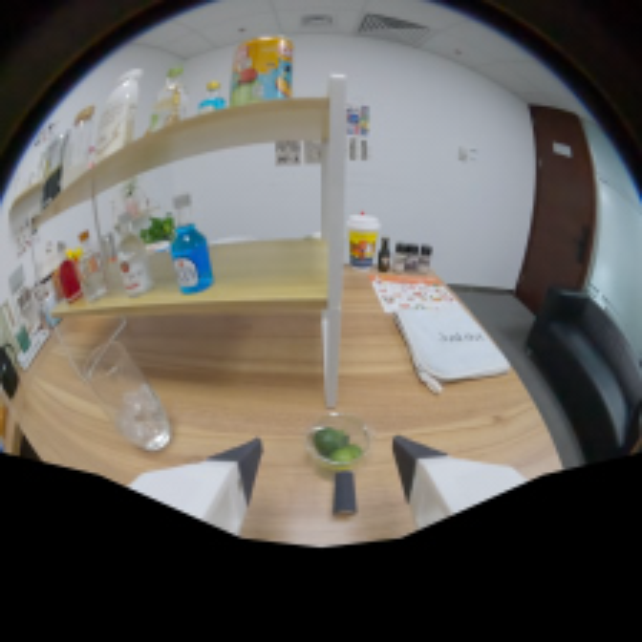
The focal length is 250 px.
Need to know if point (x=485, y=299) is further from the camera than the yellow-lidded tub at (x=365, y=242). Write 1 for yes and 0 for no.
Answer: 1
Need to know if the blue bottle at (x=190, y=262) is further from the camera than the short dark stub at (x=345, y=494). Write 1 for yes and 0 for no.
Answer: 1
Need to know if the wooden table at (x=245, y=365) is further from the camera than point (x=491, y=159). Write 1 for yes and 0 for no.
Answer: 0
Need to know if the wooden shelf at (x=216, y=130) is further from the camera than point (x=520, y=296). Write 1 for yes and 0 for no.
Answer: 0
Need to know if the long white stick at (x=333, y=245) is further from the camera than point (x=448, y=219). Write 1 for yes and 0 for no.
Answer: 0
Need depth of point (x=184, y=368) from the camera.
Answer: roughly 36.0 centimeters
